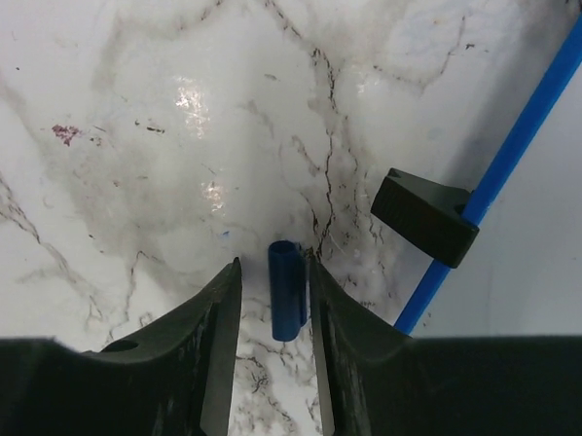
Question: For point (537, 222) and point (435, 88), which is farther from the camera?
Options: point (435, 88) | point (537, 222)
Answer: point (537, 222)

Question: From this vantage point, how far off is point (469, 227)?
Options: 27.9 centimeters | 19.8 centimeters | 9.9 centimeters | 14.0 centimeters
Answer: 9.9 centimeters

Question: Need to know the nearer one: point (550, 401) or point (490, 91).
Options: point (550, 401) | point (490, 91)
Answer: point (550, 401)

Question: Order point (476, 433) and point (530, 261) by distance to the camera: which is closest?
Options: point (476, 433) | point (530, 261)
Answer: point (476, 433)

